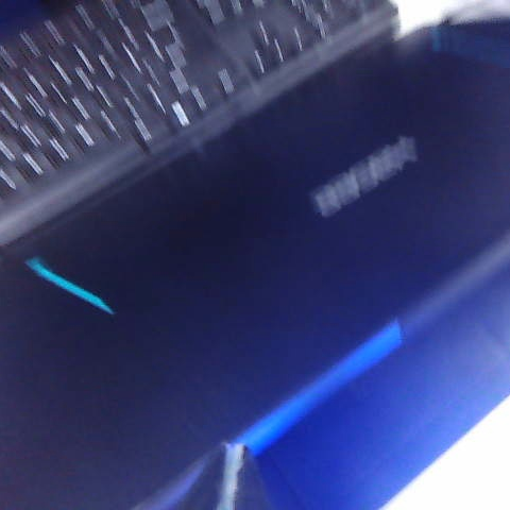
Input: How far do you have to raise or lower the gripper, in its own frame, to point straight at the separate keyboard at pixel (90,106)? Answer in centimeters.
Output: In the eye-in-hand camera, the up/down gap between the gripper's aim and the separate keyboard at pixel (90,106) is 0.7 cm up.
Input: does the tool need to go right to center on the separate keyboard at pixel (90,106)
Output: No.
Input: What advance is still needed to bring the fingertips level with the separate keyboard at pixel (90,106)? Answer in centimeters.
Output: The approach-axis offset between the TCP and the separate keyboard at pixel (90,106) is 27.8 cm.
